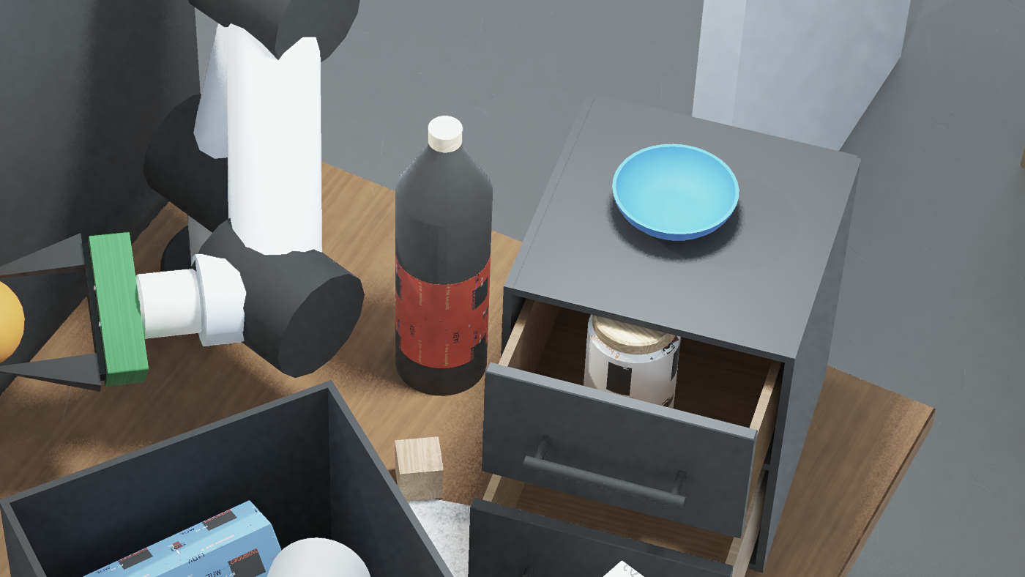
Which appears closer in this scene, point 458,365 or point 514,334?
point 514,334

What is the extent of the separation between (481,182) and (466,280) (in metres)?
0.102

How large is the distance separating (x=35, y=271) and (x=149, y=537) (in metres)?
0.272

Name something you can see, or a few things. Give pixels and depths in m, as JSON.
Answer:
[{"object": "bottle", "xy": [442, 265], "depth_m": 2.648}, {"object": "cube", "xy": [419, 468], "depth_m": 2.667}]

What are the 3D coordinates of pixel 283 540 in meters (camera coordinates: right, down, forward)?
(-0.204, 0.225, 2.612)

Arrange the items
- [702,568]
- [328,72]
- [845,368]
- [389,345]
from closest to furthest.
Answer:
[702,568], [389,345], [845,368], [328,72]

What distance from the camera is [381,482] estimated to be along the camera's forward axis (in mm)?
2438

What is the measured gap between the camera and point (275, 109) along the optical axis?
2.610m

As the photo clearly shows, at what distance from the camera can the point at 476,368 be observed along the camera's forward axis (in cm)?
277.6

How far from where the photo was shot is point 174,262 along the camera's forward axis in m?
2.840

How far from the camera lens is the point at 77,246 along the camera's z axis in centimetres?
261.8

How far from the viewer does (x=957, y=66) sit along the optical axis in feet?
13.364

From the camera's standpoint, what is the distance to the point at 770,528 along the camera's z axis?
2612mm

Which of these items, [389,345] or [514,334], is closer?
[514,334]

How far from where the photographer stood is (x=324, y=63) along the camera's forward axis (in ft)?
13.252

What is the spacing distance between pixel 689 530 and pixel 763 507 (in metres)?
0.071

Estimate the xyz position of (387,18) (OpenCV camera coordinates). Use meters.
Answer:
(-0.175, -0.378, 4.106)

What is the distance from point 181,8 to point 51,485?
675 mm
